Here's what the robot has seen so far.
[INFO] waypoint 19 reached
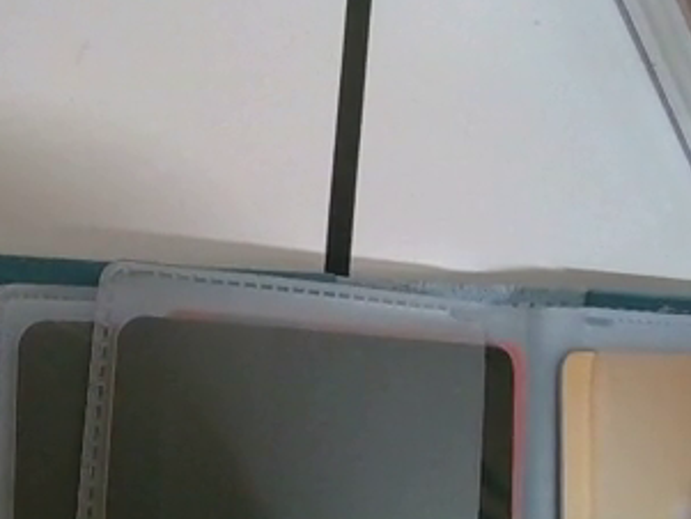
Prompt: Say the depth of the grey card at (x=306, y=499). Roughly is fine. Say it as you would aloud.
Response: ten centimetres

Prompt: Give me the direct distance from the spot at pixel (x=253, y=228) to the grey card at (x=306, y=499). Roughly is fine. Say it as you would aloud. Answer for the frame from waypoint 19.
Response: three centimetres

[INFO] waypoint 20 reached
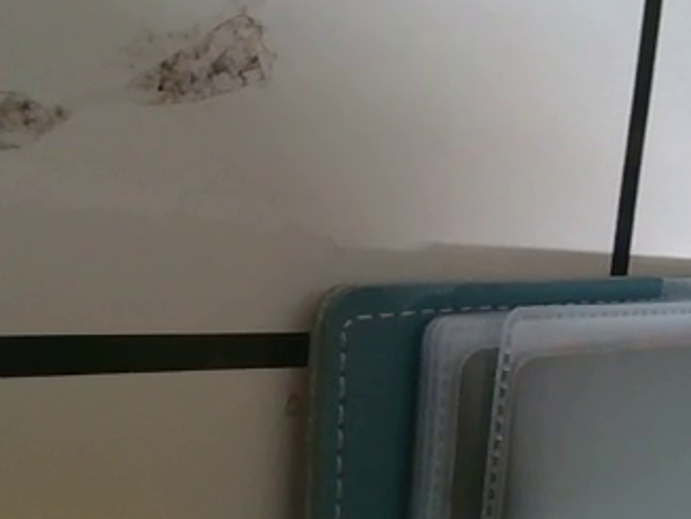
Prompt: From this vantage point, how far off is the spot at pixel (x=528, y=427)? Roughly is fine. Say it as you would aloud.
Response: ten centimetres

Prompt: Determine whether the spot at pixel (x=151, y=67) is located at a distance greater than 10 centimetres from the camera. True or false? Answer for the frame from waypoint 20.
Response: false

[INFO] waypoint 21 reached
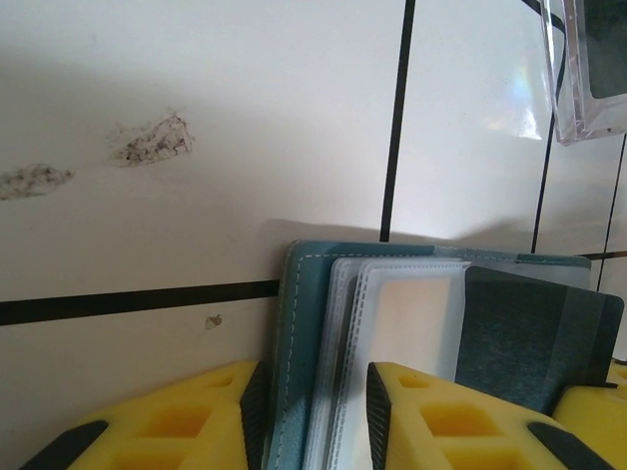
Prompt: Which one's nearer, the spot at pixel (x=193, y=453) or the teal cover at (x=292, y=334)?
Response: the spot at pixel (x=193, y=453)

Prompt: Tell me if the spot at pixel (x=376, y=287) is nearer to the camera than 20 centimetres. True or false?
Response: true

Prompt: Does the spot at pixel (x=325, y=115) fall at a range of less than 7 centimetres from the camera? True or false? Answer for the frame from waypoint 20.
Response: false

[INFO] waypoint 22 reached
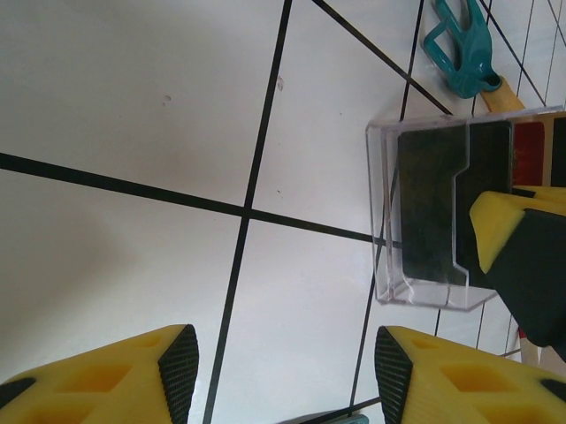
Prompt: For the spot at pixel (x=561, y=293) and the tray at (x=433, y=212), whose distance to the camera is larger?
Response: the tray at (x=433, y=212)

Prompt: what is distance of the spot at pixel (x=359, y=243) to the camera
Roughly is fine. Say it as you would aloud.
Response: nineteen centimetres

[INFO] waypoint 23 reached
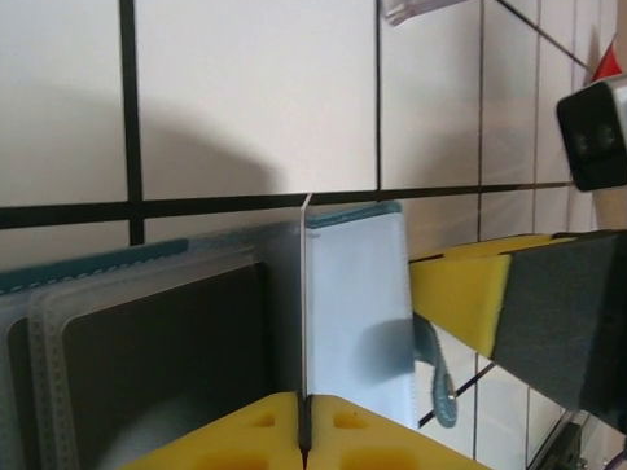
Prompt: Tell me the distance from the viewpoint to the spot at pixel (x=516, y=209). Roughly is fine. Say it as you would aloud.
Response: thirty-one centimetres

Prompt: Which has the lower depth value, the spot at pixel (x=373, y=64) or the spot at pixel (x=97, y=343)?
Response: the spot at pixel (x=97, y=343)

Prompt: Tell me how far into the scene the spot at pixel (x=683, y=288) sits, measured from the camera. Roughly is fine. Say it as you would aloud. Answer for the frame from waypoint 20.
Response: twelve centimetres

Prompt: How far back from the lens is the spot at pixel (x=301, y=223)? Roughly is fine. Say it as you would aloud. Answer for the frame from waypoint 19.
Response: twelve centimetres

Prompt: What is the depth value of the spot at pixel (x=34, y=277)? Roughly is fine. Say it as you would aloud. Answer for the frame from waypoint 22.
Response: ten centimetres

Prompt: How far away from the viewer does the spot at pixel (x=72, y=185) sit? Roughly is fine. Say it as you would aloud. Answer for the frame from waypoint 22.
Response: ten centimetres

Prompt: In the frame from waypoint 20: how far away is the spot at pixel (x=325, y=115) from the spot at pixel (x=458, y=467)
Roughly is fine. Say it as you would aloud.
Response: four centimetres

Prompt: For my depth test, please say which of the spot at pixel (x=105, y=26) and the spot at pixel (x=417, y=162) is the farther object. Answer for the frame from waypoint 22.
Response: the spot at pixel (x=417, y=162)

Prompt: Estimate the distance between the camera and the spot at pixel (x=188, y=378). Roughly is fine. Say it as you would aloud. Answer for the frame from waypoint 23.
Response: eleven centimetres

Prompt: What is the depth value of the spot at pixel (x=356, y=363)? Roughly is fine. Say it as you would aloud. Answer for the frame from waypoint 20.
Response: nine centimetres

